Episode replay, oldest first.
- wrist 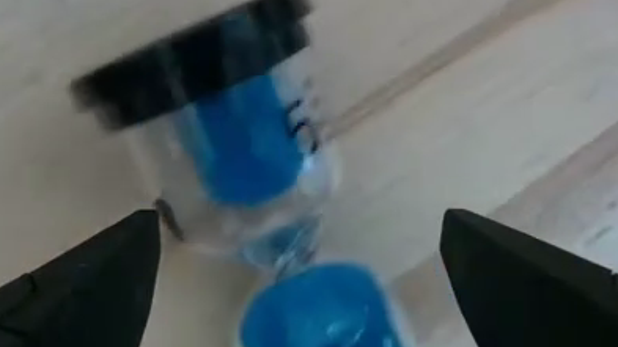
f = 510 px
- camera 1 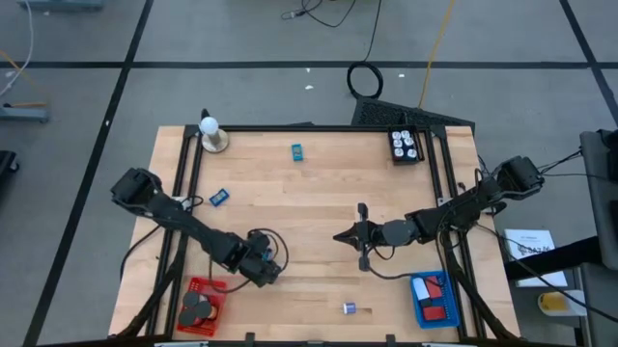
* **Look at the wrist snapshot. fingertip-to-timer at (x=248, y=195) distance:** 0.013 m.
